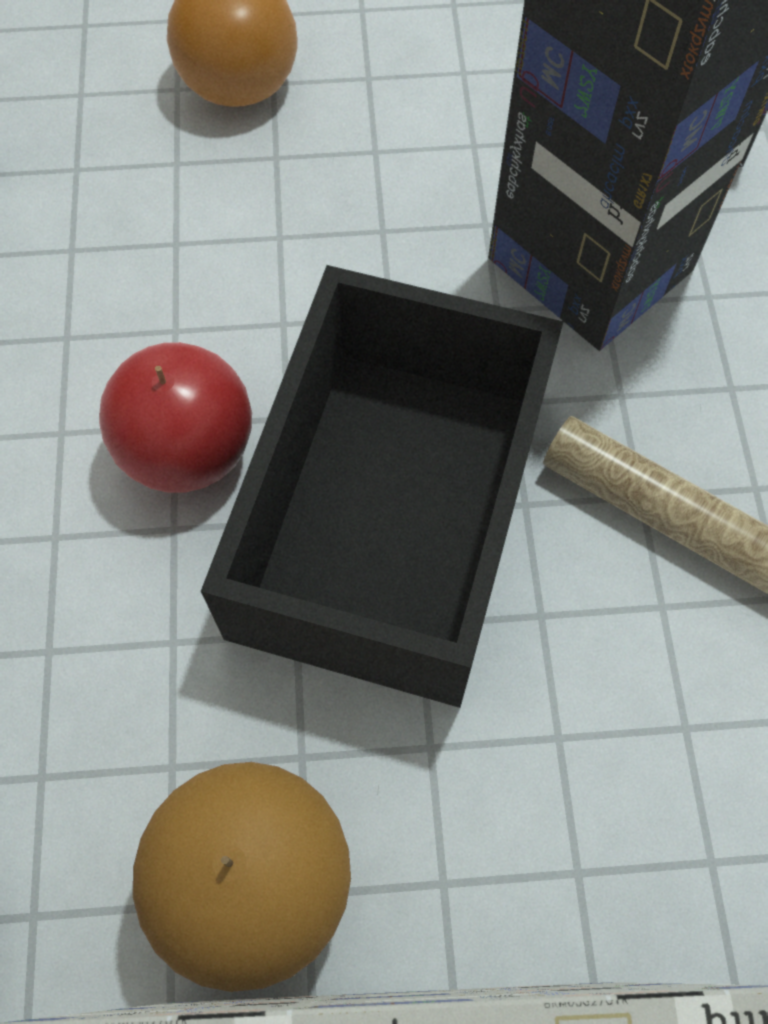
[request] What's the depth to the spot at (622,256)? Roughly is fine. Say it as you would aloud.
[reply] Forty-four centimetres.
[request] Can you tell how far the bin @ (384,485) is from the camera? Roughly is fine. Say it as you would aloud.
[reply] Forty-seven centimetres.
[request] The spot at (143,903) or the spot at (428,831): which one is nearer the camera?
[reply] The spot at (143,903).
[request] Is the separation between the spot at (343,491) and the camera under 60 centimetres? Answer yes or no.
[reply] Yes.
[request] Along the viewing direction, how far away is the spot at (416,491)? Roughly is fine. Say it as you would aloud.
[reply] Forty-seven centimetres.
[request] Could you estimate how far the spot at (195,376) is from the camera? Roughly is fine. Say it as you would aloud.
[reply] Forty-three centimetres.
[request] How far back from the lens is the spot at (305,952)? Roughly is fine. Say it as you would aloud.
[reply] Thirty-five centimetres.
